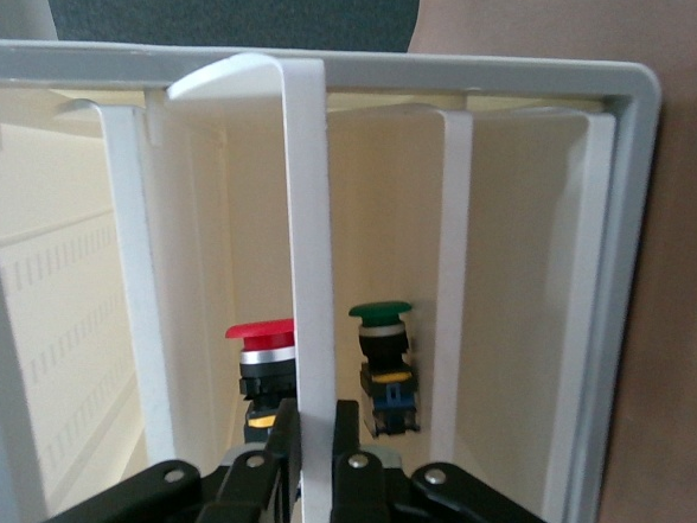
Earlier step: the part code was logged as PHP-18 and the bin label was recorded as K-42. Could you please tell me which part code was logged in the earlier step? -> The part code logged was PHP-18.
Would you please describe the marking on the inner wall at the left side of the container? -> It has rows of short, evenly spaced vertical marks.
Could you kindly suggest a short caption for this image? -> Gripper over push buttons in a divided bin
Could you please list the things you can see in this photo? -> There is a pale bin with white dividers, a red-capped push button, a green-capped push button, and a black gripper at the bottom edge.
I want to know how far the green-capped button located at (383, 365) is from the camera. [millimetres] Return JSON. -> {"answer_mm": 272}
